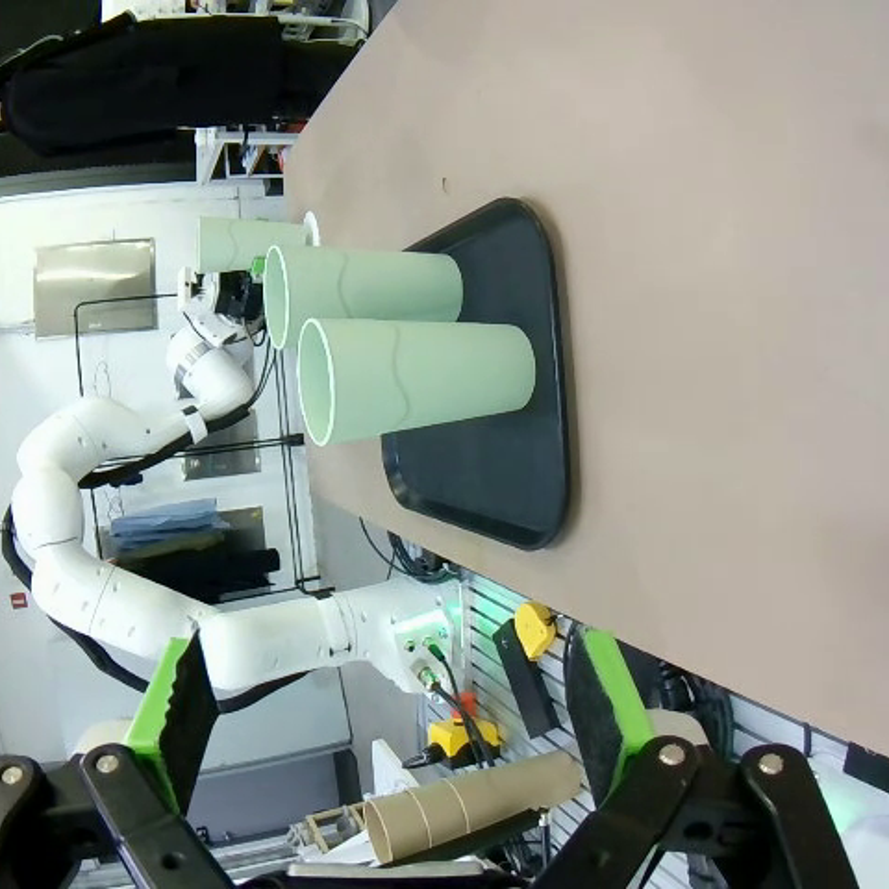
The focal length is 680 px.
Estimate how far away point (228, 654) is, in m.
0.881
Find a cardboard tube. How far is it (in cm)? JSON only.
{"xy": [419, 819], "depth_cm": 64.8}
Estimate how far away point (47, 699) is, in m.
3.804
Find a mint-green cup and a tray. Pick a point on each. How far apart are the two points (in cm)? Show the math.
Mint-green cup: at (375, 378), depth ~ 42.5 cm
Tray: at (489, 476), depth ~ 55.9 cm
Gap across the image ~ 11.6 cm
Depth gap = 55.9 - 42.5 = 13.4 cm
Straight-line distance = sqrt(gap across the image**2 + depth gap**2) = sqrt(11.6**2 + 13.4**2) = 17.7 cm
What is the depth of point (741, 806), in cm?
8.7
